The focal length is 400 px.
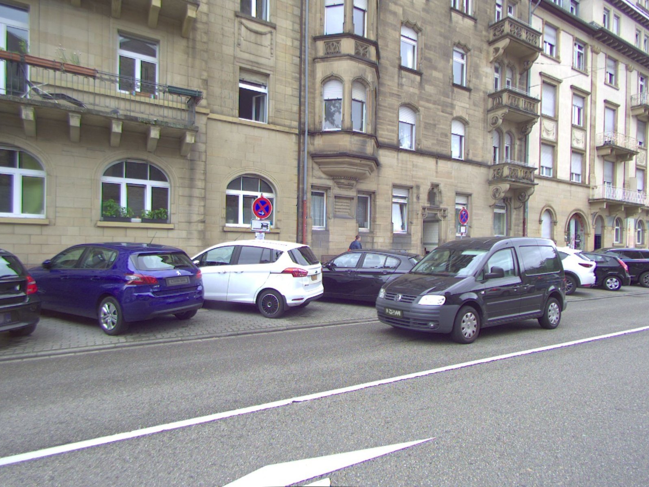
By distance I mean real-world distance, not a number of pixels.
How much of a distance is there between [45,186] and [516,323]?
12.3 meters

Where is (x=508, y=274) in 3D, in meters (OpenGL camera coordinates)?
(3.38, -0.56, -7.43)

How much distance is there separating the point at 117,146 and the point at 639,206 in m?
36.9

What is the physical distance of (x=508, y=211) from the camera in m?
22.9

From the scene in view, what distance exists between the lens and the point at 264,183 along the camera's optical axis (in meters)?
15.5

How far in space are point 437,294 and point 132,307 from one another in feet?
16.9

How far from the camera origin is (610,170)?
1167 inches

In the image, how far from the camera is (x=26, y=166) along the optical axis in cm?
1076

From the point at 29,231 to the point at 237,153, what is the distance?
6.68 meters

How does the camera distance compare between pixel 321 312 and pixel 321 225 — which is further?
pixel 321 225

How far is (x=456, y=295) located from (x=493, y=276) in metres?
0.95

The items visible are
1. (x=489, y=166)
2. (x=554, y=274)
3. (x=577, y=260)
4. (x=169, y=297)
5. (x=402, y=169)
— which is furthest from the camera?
(x=489, y=166)

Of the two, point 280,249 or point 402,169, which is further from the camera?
point 402,169

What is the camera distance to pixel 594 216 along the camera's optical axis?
2897cm

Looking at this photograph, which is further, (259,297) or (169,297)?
(259,297)

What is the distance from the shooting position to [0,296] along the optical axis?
549cm

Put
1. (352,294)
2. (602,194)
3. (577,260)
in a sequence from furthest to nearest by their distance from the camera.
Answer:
(602,194) → (577,260) → (352,294)

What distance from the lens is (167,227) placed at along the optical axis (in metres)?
12.5

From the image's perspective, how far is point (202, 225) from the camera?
13.3 meters

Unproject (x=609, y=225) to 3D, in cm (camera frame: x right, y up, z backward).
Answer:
(2051, 123, -2935)

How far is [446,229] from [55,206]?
16.4m

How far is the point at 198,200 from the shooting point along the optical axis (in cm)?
1306

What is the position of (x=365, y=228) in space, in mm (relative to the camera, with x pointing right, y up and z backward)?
(1794, 633, -17662)
